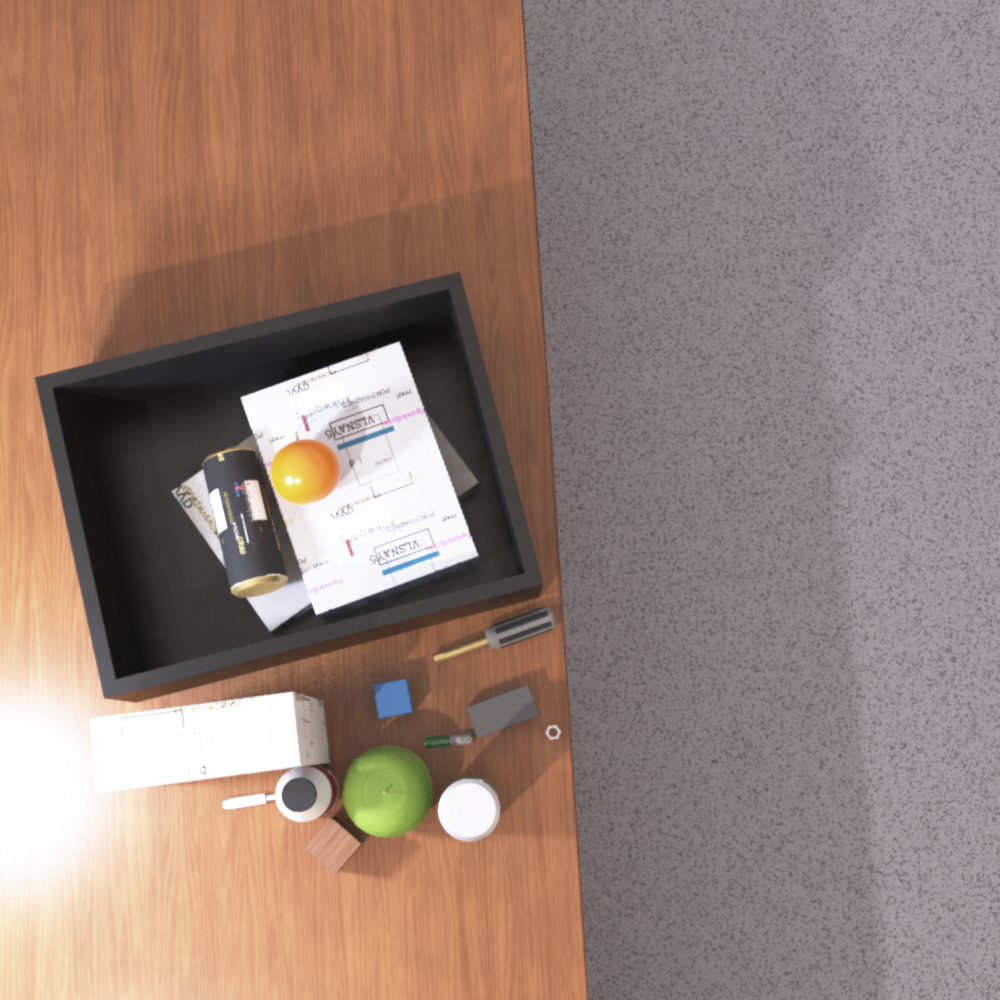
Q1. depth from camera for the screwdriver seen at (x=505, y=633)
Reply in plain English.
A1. The distance between the camera and the screwdriver seen at (x=505, y=633) comes out to 1.40 m.

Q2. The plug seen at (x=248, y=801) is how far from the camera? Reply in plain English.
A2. The plug seen at (x=248, y=801) has a depth from the camera of 1.38 m.

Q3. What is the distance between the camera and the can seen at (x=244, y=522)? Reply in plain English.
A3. The scene depth at the can seen at (x=244, y=522) is 1.34 m.

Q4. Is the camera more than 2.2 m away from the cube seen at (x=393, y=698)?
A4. No

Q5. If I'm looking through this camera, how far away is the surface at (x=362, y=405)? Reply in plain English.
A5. In camera coordinates, the surface at (x=362, y=405) has a depth of 1.39 m.

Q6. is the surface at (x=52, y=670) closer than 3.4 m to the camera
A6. Yes

